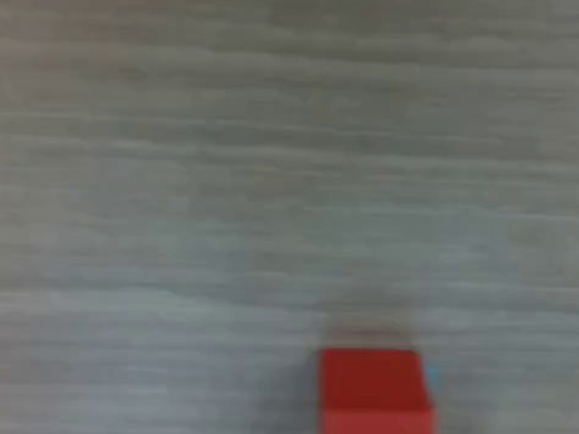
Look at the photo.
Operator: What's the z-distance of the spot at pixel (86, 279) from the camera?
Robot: 7.2 inches.
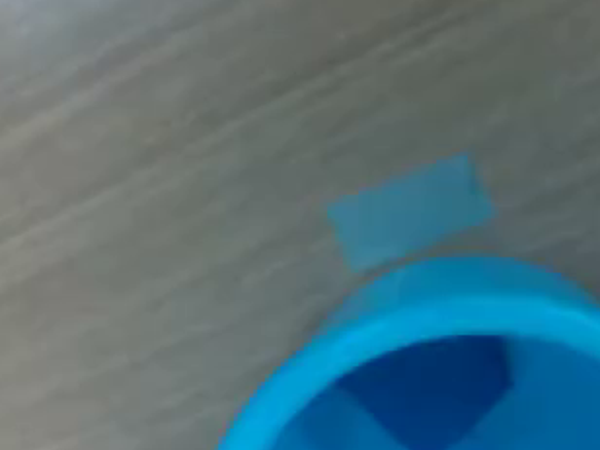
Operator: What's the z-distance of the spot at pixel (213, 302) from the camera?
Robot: 10.6 inches.
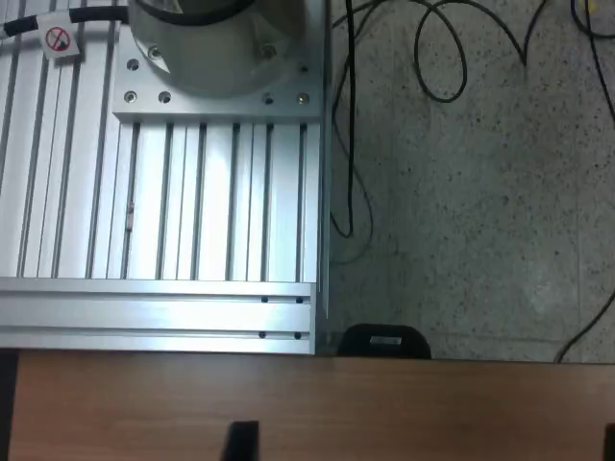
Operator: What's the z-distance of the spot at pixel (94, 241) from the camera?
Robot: 20.3 inches.
